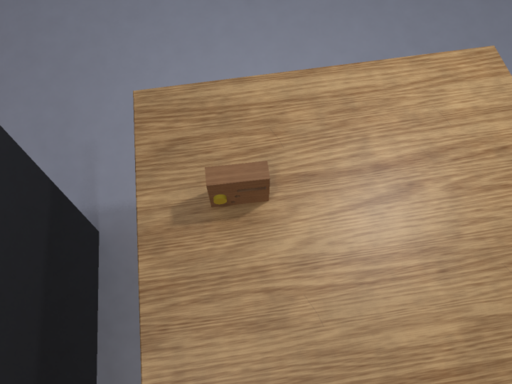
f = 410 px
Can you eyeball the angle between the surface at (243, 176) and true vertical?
About 90°.
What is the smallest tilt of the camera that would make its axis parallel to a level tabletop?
About 63°.
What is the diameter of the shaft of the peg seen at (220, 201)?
About 23 millimetres.
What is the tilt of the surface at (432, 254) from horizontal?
About 0°.
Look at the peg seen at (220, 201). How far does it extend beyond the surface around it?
About 8 millimetres.
